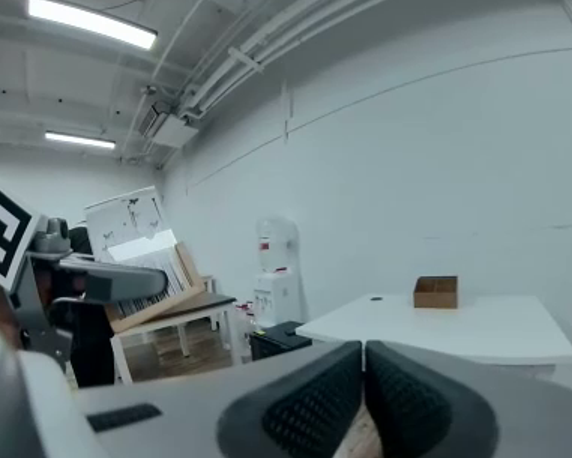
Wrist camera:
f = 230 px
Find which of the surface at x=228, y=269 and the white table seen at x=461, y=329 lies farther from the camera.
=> Of the two, the surface at x=228, y=269 and the white table seen at x=461, y=329, the farther is the surface at x=228, y=269.
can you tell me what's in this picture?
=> A robot gripper's dark fingers are in front of a white-walled room with white tables, a small brown box, a water dispenser and some leaning boards.
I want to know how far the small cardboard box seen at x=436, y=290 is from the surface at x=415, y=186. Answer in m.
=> Going straight from the small cardboard box seen at x=436, y=290 to the surface at x=415, y=186 covers 0.70 metres.
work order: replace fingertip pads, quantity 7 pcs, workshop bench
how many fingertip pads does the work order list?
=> 7 pcs
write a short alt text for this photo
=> A wrist camera view of a white workspace with a small brown box on a table.
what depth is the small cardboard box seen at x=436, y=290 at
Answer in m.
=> The small cardboard box seen at x=436, y=290 is at a depth of 0.84 metres.
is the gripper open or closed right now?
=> It looks closed, with the two dark fingertips touching.
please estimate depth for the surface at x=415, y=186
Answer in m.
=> Seen from the camera, the surface at x=415, y=186 lies at a depth of 1.25 metres.
